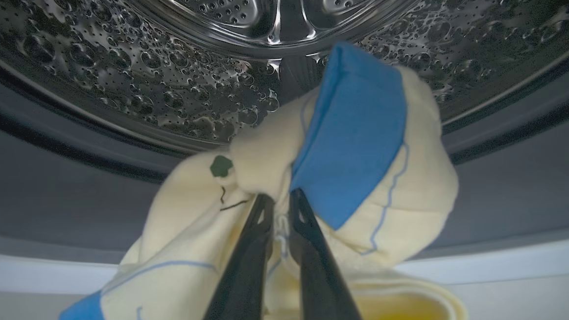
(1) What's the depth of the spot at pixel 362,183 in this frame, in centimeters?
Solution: 9.2 cm.
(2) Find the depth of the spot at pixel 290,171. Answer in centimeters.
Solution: 9.6 cm.
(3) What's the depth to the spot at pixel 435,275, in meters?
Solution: 0.213 m.
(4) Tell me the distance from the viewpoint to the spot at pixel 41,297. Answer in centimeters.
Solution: 16.0 cm.
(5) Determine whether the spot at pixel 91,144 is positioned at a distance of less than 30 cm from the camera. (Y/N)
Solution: Y.
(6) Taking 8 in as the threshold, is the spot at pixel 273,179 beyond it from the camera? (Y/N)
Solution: N.
